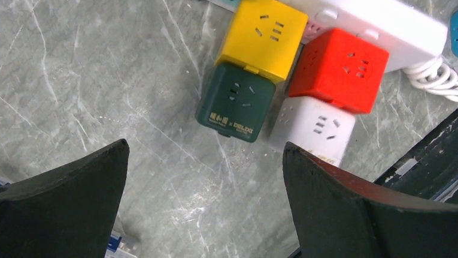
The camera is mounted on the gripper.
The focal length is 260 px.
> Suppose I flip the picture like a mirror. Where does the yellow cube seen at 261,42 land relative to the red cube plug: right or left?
right
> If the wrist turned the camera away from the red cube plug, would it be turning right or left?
left
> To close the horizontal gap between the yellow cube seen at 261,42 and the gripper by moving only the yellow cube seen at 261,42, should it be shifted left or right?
left
